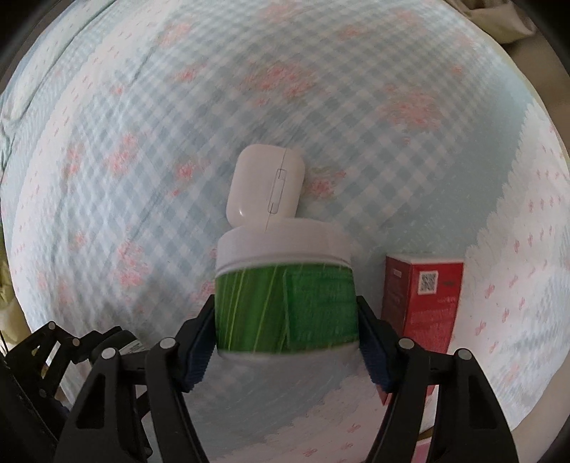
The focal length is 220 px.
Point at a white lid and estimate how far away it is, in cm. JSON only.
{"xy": [288, 240], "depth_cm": 8.4}
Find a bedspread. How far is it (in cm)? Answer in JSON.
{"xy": [428, 145], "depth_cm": 11.2}
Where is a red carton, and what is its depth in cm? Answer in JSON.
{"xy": [422, 285], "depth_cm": 8.8}
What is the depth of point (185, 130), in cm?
12.2
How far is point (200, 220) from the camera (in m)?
0.12
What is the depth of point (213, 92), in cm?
12.0
